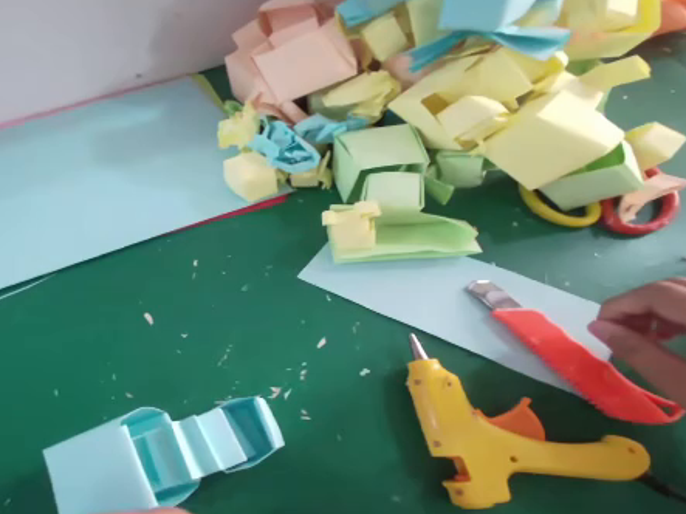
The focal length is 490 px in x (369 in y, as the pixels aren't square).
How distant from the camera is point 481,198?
0.43 metres

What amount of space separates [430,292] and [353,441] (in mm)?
142

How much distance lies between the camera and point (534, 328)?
344 mm

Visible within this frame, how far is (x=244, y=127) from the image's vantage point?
1.297ft

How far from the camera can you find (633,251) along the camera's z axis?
16.07 inches

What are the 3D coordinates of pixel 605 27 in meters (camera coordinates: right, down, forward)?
(0.176, -0.210, 0.390)

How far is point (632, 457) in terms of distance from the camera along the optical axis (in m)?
0.29

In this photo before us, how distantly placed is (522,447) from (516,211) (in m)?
0.23

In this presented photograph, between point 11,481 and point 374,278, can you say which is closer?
point 11,481

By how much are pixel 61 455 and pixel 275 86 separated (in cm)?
34.8

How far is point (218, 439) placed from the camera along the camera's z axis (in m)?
0.25

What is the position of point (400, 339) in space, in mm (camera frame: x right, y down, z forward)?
(36, 73, 338)

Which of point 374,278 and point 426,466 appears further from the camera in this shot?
point 374,278

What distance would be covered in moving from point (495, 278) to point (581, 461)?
0.508 feet

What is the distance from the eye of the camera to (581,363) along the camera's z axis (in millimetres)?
333

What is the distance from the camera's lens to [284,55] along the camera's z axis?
1.169 feet

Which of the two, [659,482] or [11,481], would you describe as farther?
[659,482]

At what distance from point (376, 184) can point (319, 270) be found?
0.09 meters

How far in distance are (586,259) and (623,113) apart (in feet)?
0.67

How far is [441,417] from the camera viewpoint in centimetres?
29.6

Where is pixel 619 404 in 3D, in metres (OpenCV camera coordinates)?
(0.160, 0.116, 0.321)
